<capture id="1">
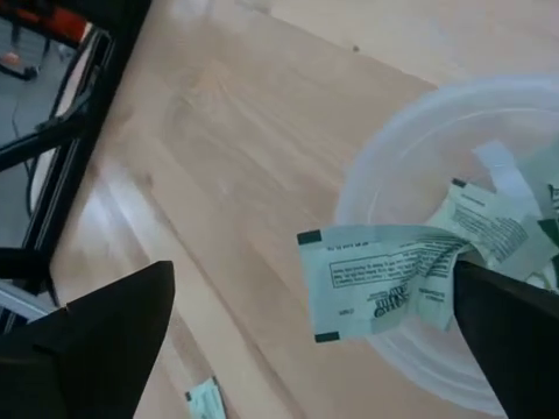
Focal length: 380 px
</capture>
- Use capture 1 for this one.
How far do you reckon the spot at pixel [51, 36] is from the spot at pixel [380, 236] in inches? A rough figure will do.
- 104 inches
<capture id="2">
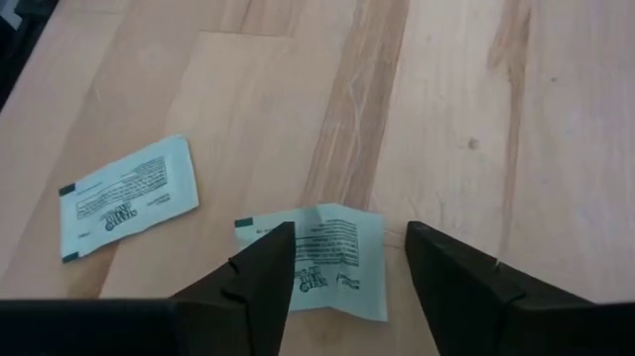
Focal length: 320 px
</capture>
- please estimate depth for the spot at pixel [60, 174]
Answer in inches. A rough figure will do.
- 6 inches
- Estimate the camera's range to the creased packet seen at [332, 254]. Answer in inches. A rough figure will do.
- 4 inches
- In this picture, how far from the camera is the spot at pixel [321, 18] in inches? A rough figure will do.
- 6 inches
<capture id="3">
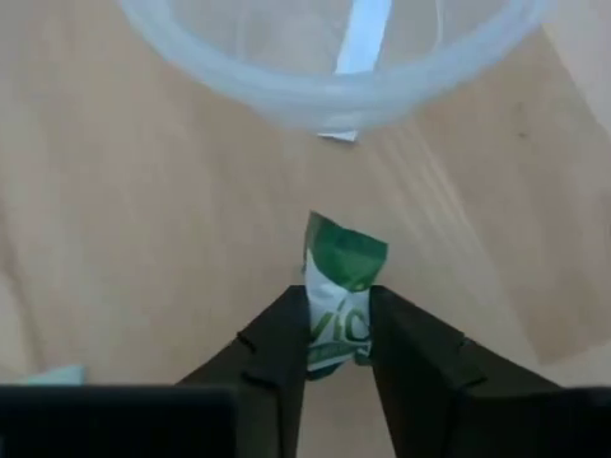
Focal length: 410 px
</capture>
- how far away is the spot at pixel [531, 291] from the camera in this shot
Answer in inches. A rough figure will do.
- 5 inches
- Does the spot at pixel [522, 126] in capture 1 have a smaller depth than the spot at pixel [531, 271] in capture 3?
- no
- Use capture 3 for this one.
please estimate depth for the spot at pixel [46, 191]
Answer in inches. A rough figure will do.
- 6 inches
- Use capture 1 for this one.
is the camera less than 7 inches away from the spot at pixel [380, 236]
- yes
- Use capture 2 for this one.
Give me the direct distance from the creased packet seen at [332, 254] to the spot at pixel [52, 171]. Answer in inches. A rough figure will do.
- 5 inches
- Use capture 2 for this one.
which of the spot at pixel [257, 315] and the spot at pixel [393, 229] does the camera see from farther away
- the spot at pixel [393, 229]
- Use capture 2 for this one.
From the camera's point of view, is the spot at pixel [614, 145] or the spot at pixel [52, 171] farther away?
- the spot at pixel [52, 171]
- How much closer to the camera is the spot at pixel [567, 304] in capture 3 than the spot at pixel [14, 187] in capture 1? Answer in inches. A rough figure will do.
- 121 inches
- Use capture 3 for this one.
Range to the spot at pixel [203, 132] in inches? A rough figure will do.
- 6 inches
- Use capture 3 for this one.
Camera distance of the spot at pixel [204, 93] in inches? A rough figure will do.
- 6 inches
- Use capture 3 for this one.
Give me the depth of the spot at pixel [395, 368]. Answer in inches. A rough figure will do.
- 3 inches
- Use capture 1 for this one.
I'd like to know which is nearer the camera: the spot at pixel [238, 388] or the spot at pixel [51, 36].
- the spot at pixel [238, 388]
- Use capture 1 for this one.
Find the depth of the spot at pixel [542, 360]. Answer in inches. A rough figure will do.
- 3 inches
